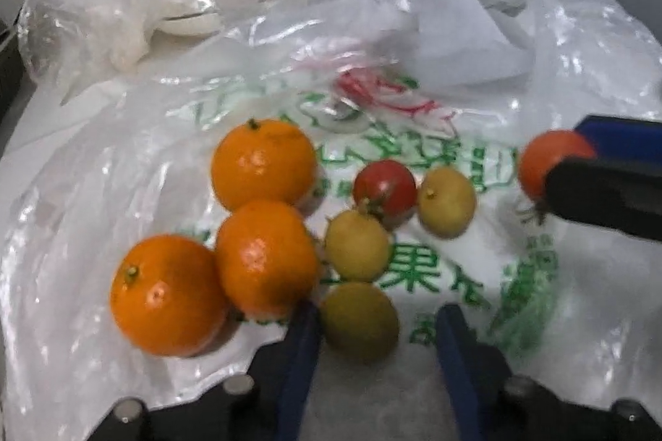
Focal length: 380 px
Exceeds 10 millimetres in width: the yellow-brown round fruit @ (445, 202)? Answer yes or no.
yes
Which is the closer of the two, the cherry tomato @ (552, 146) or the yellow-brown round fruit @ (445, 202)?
the cherry tomato
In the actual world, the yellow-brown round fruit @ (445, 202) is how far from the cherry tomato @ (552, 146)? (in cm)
4.8 centimetres
